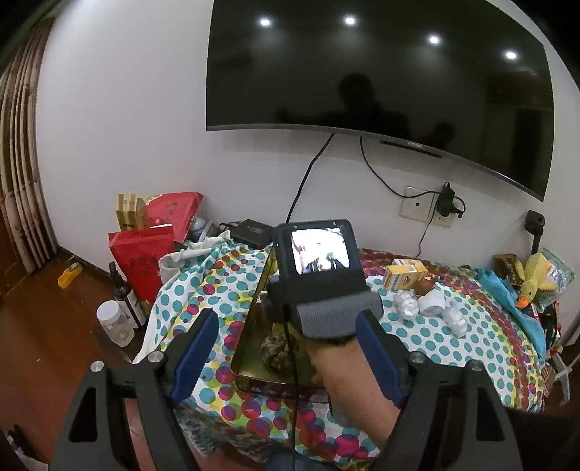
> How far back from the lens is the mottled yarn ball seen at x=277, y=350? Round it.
approximately 28 cm
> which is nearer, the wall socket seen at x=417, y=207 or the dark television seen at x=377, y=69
the dark television
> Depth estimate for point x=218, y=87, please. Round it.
approximately 40 cm
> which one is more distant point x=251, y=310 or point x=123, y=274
point x=123, y=274
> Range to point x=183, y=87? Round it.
approximately 49 cm
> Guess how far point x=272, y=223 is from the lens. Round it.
approximately 66 cm
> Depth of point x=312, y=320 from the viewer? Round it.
approximately 18 cm
